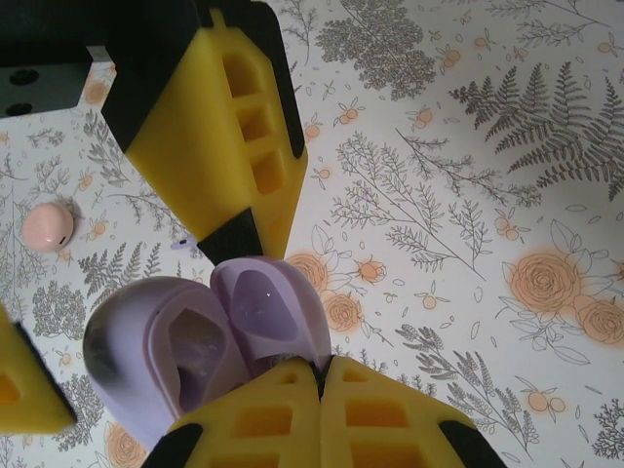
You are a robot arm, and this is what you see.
Which sits in front relative to the camera, the point at (x=387, y=285) or the point at (x=289, y=378)? Use a full sentence. Answer: Between the point at (x=387, y=285) and the point at (x=289, y=378), the one that comes first in depth is the point at (x=289, y=378).
Please identify which of the point at (x=467, y=326) and the point at (x=38, y=193) is nearest the camera. Use a full sentence. Answer: Between the point at (x=38, y=193) and the point at (x=467, y=326), the nearer to the camera turns out to be the point at (x=467, y=326).
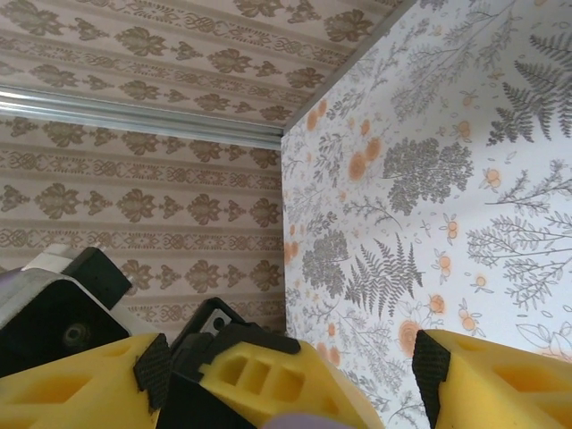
Which sits in front relative to the camera, the point at (x=286, y=273) or the point at (x=476, y=14)? Use a full sentence. Answer: Between the point at (x=286, y=273) and the point at (x=476, y=14), the one that comes first in depth is the point at (x=476, y=14).
Please identify which of the point at (x=500, y=242) and the point at (x=205, y=368) is nearest the camera. Use a full sentence. Answer: Between the point at (x=205, y=368) and the point at (x=500, y=242), the nearer to the camera turns out to be the point at (x=205, y=368).
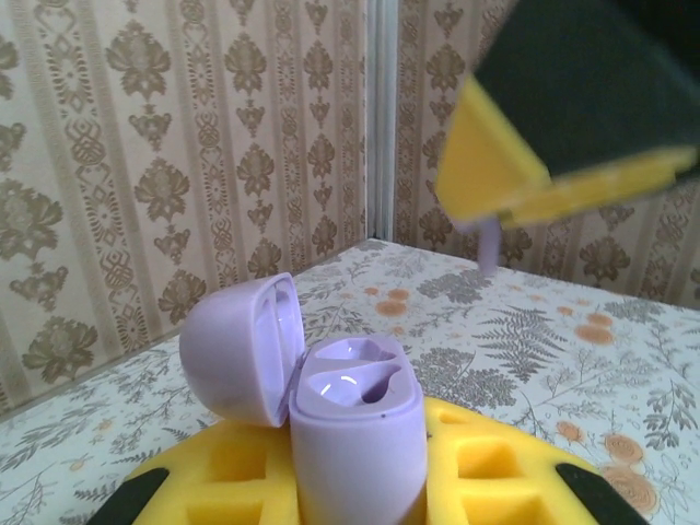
Which sits in front relative to the camera, the point at (x=399, y=156) or the point at (x=28, y=462)? Use a full sentence. Answer: Between the point at (x=399, y=156) and the point at (x=28, y=462), the one that comes first in depth is the point at (x=28, y=462).
Please identify which of the point at (x=536, y=482) and the point at (x=424, y=289) is nearest the camera. Use a full sentence. Answer: Between the point at (x=424, y=289) and the point at (x=536, y=482), the nearer to the camera turns out to be the point at (x=536, y=482).
